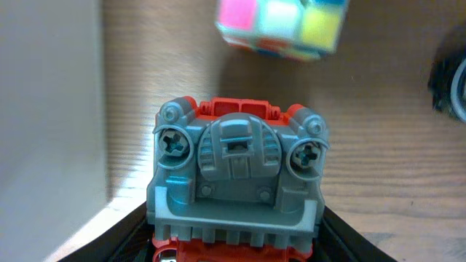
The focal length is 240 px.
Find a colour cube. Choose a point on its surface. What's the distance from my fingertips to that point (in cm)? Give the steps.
Where the fingertips would meet: at (230, 216), depth ≈ 9.5 cm
Colour cube: at (284, 28), depth ≈ 10.7 cm
Ahead = object depth - fingertip depth = 10.7 - 9.5 = 1.2 cm
Right of the fingertips ≈ 2.4 cm
Down from the fingertips ≈ -8.1 cm
Distance = sqrt(ahead^2 + right^2 + down^2) = sqrt(1.2^2 + 2.4^2 + (-8.1)^2) = 8.5 cm
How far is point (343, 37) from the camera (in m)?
0.158
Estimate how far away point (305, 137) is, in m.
0.070
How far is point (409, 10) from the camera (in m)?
0.152
